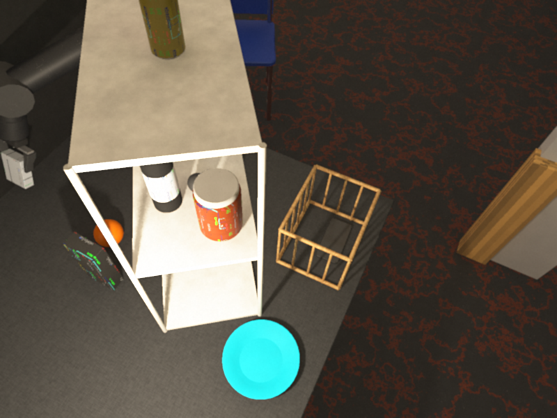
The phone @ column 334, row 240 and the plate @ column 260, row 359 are forty centimetres apart.
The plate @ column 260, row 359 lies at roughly one hundred one centimetres from the camera.
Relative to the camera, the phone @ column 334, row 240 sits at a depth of one hundred twenty centimetres.
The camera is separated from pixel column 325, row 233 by one hundred twenty-two centimetres.
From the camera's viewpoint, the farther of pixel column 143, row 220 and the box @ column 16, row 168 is the box @ column 16, row 168.
